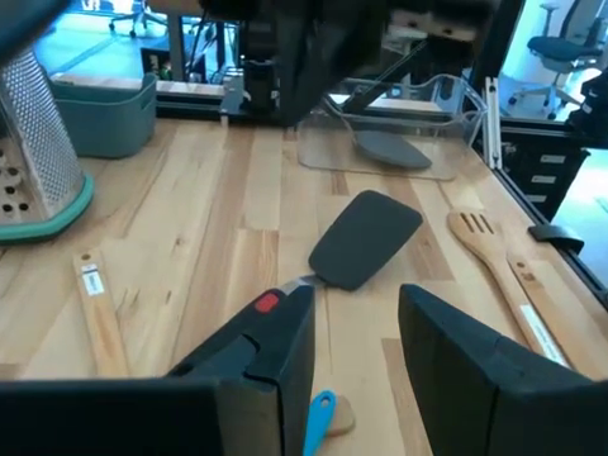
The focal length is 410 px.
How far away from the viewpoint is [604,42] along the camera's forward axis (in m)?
3.187

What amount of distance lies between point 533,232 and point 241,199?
352mm

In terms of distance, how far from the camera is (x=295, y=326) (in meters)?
0.079

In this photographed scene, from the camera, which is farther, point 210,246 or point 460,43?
point 210,246

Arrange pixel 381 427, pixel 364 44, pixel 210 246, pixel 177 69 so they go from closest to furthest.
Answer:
pixel 364 44 < pixel 381 427 < pixel 210 246 < pixel 177 69

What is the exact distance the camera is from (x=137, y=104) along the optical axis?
0.532 meters

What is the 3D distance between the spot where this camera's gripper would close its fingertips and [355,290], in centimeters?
27.7

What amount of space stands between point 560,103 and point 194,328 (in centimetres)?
408.7

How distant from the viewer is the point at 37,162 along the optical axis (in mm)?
374

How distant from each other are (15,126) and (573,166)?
82.7 cm

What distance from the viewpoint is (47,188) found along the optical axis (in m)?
0.390

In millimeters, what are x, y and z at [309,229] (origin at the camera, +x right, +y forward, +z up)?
(7, 456, -2)

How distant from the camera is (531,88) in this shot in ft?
11.383

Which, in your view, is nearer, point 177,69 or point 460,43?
point 460,43

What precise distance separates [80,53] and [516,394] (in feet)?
13.812

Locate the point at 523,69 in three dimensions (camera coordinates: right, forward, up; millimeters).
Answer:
(1924, 3489, 1390)

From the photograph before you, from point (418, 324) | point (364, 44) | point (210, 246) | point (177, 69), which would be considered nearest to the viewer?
point (418, 324)

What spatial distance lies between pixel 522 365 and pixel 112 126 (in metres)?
0.553

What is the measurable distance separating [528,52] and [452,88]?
11.485 feet

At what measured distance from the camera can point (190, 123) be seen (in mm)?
668

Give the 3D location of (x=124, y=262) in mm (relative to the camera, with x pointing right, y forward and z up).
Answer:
(-168, 393, -33)

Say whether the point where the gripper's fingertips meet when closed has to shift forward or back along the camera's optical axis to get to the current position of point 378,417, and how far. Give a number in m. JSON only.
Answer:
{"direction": "forward", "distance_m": 0.172}

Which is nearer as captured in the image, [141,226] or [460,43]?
[460,43]

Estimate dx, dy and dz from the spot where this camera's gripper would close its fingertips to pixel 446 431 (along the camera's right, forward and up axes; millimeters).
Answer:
(11, -34, -18)

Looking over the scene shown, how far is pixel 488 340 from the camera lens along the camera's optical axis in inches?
2.78

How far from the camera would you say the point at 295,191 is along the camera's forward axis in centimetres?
52.1

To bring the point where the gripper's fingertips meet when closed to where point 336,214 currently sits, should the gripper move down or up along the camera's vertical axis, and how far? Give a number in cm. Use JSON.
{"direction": "up", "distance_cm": 3.6}
